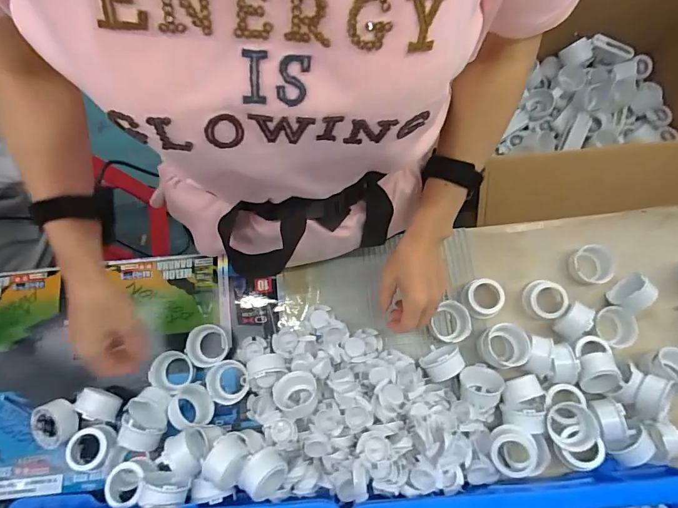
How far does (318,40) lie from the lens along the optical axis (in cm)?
19.1

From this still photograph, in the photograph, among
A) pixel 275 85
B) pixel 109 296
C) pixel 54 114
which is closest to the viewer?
pixel 275 85

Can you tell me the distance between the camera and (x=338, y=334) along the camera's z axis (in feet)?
1.75

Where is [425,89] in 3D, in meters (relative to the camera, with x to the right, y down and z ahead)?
(0.048, -0.092, 0.224)

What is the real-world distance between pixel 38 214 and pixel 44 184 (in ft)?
0.10

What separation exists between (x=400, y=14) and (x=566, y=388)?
0.51m

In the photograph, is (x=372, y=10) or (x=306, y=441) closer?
(x=372, y=10)

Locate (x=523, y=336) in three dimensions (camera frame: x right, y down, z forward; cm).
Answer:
(23.6, 10.6, 51.3)

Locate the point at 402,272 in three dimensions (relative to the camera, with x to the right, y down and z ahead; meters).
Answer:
(0.071, 0.021, 0.447)

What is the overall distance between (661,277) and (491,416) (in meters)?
0.32

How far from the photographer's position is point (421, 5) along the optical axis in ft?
0.60

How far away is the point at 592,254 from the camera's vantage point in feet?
1.84

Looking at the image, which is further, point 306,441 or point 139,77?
point 306,441

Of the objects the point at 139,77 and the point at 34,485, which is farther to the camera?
the point at 34,485

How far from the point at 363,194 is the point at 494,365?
286mm

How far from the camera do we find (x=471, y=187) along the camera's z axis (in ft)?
1.42

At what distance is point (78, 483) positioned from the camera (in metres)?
0.50

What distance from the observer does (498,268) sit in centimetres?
60.6

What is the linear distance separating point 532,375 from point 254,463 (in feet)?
1.17

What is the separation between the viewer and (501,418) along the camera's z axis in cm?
51.1

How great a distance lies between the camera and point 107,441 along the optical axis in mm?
490

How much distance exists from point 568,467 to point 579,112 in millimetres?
724

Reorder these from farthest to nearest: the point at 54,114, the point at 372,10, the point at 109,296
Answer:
1. the point at 109,296
2. the point at 54,114
3. the point at 372,10
